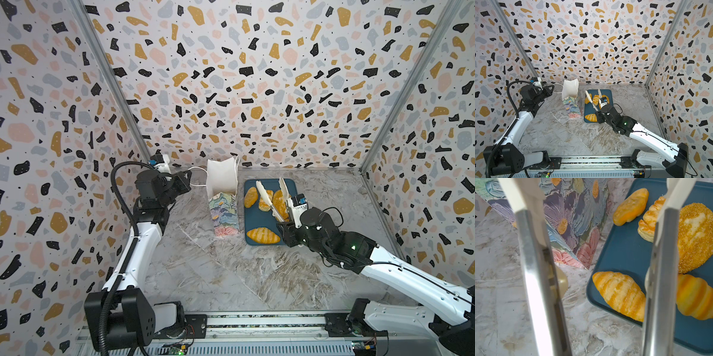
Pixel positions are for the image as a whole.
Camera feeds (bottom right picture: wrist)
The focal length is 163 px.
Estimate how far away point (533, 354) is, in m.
0.333
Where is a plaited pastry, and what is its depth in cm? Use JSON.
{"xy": [650, 223], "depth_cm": 36.5}
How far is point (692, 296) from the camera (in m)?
0.275
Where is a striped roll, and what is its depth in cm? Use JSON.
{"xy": [695, 297], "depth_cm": 27.2}
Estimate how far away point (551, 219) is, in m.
0.250
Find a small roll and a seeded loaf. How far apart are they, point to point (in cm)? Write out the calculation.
Small roll: pixel (631, 206), depth ≈ 39.7 cm
Seeded loaf: pixel (698, 235), depth ≈ 30.7 cm
Difference in the image plane ≈ 13.5 cm
Depth difference = 39.7 − 30.7 = 9.0 cm
Distance = √(difference in the image plane² + depth difference²) = √(13.5² + 9.0²) = 16.2 cm
